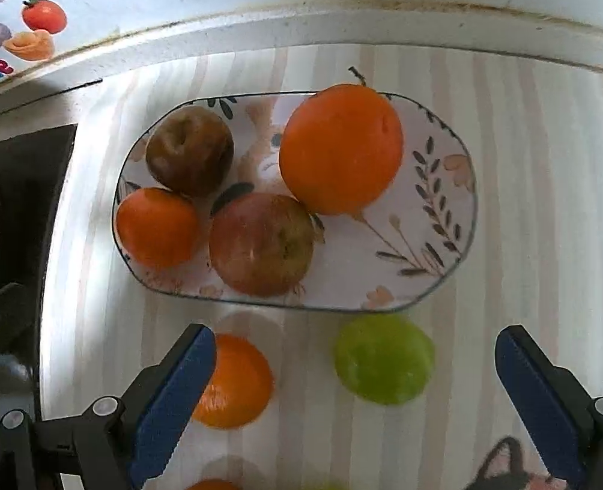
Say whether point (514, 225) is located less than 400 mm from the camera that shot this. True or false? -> True
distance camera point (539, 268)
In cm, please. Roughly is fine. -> 23 cm
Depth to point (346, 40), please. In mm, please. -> 298 mm
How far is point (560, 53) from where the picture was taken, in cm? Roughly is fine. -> 25 cm
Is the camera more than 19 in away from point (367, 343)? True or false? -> False
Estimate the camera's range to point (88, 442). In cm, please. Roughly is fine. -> 6 cm
